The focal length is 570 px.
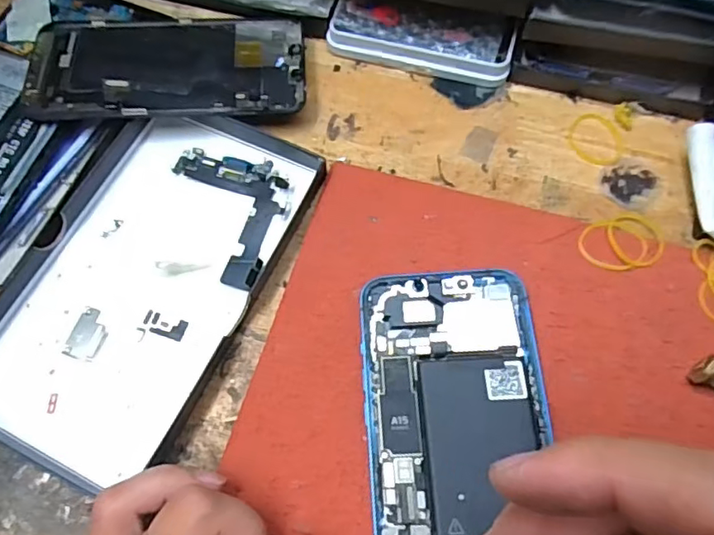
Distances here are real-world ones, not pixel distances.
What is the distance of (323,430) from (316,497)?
26 millimetres

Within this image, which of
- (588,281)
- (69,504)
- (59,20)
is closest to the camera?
(69,504)

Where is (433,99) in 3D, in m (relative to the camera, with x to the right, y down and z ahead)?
(0.040, -0.090, 0.307)

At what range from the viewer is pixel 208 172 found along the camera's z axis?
0.934 feet

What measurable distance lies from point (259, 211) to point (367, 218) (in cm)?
5.3

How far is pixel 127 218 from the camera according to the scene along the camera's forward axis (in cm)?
27.6

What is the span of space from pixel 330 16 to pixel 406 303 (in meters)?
0.163

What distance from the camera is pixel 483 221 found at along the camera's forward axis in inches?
10.79

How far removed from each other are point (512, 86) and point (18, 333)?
27.5 centimetres

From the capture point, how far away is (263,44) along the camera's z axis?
301 millimetres

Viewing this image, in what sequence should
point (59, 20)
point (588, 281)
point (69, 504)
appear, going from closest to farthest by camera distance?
point (69, 504) < point (588, 281) < point (59, 20)

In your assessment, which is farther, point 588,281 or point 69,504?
point 588,281

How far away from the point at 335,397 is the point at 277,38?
193 mm

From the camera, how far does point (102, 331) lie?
0.252 metres

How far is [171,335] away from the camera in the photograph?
25.2 centimetres

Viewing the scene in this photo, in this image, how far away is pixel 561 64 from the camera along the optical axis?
309 millimetres

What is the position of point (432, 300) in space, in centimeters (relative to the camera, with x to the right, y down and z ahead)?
(3.3, 1.5, 25.2)

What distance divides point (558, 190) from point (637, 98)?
6.7 cm

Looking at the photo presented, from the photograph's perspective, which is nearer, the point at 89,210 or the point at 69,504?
the point at 69,504

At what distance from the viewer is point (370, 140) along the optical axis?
0.976 ft

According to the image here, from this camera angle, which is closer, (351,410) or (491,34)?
(351,410)

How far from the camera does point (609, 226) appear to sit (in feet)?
0.892

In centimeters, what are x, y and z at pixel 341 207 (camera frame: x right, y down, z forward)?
(-0.8, -2.9, 27.6)
